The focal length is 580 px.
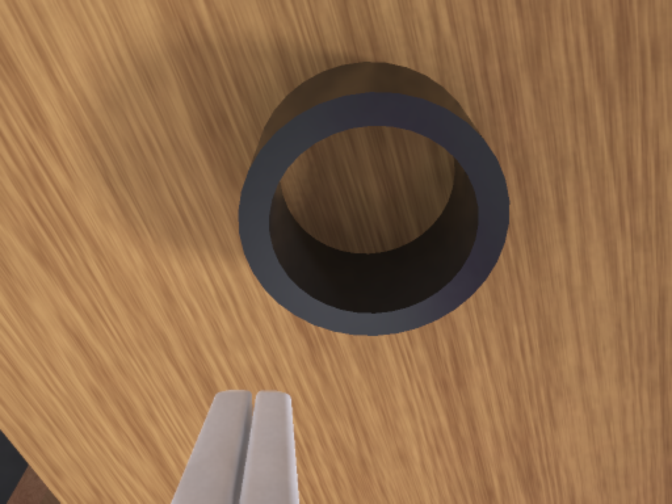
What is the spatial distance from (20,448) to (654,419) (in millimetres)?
361

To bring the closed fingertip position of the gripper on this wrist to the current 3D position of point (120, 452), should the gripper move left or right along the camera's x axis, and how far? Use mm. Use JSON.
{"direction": "left", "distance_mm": 112}

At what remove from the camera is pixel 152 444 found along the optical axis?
1.090 ft

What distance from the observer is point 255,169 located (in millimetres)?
199

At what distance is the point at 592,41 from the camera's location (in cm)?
22.4

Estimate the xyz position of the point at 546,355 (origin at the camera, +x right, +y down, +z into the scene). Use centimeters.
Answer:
(10.9, 5.4, 30.0)

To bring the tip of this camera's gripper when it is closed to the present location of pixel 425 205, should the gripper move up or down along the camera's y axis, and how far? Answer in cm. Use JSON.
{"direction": "up", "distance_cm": 4.7}

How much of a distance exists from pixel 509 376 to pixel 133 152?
0.218 m

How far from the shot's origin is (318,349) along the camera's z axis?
0.298 metres

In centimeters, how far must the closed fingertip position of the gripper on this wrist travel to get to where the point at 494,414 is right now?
25.5

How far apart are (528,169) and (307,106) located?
0.361 ft

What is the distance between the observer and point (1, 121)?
0.239m

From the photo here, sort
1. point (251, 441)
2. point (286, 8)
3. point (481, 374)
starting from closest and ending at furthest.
1. point (251, 441)
2. point (286, 8)
3. point (481, 374)

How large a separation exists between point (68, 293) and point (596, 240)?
0.828 ft

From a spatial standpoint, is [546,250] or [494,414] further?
[494,414]

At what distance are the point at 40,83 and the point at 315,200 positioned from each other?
0.398ft

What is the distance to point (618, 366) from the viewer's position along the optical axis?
0.997 feet

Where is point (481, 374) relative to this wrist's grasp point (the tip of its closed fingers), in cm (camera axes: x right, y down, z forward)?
(9.0, 3.9, 21.1)

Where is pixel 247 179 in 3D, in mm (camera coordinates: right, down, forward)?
(-31, -25, 201)

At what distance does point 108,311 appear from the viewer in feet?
0.940

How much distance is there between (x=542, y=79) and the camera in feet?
0.758

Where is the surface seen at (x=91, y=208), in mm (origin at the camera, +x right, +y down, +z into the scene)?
(-110, -20, 259)

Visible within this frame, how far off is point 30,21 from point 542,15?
19.5cm

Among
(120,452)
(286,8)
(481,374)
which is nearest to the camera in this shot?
(286,8)

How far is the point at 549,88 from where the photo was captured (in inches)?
9.17

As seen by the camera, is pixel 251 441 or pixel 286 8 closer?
pixel 251 441
